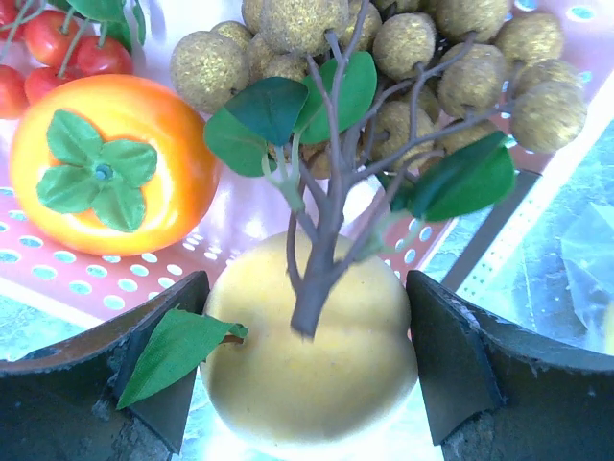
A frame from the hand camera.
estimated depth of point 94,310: 15.0 centimeters.
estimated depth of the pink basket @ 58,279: 15.4 centimeters.
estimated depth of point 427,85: 14.7 centimeters.
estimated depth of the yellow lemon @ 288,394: 9.9 centimeters.
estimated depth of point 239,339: 10.4 centimeters.
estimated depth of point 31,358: 6.9 centimeters.
